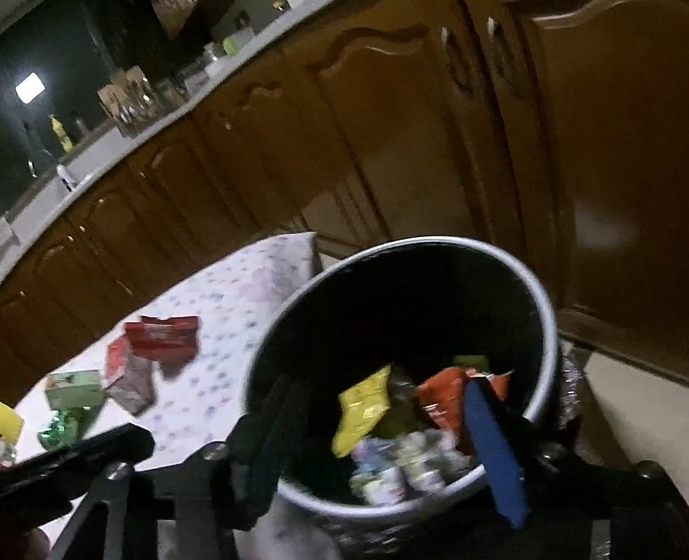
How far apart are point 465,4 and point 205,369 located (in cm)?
52.8

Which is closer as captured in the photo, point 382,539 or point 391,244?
point 382,539

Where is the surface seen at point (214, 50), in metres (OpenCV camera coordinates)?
(-0.634, -1.067, 1.326)

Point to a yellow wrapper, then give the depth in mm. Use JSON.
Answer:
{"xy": [364, 407], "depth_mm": 235}

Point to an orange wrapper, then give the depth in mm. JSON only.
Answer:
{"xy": [444, 396], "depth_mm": 220}

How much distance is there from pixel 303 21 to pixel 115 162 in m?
1.120

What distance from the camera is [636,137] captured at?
28.9cm

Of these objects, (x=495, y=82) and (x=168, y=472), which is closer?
(x=168, y=472)

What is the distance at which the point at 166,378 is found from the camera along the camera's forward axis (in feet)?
1.090

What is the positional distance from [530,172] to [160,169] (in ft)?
4.740

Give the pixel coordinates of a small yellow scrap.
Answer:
[7, 419]

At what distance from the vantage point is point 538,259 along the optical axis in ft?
1.856

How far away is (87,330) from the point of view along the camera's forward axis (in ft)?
4.235

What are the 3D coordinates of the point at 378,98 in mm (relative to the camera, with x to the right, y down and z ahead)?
(55, -330, 583)

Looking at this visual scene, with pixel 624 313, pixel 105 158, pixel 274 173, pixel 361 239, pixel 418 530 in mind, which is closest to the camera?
pixel 418 530

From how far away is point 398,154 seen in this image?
658 millimetres

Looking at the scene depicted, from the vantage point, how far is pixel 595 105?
308mm

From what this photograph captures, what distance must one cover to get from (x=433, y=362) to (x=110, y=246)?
150.2 cm

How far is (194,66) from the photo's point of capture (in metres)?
1.614

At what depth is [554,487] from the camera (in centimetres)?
6.0
